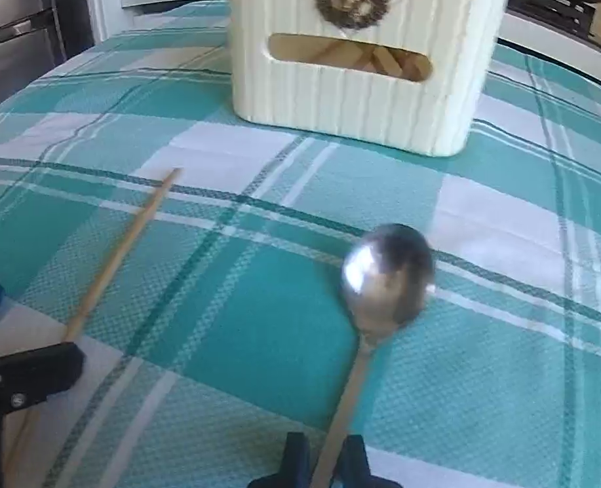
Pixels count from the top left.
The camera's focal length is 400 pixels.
> 300mm: is the surface at <104, 238> farther than that from the camera?
nope
> 300mm: is the surface at <342, 368> farther than that from the camera?
nope
> distance camera the surface at <106, 207>
205mm
